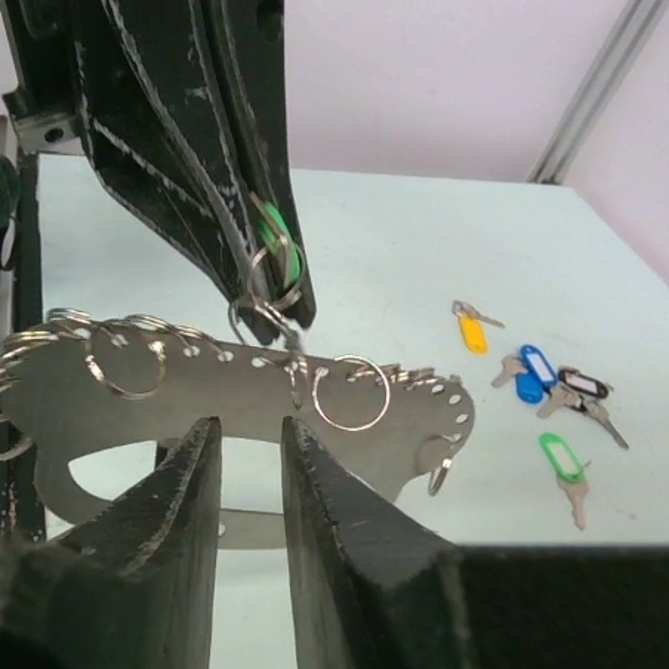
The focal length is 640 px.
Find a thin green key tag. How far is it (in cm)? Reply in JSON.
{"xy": [569, 469], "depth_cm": 50.3}
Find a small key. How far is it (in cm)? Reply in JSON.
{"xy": [512, 366], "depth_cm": 57.8}
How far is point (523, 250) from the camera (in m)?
0.726
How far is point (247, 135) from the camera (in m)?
0.158
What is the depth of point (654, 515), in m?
0.490
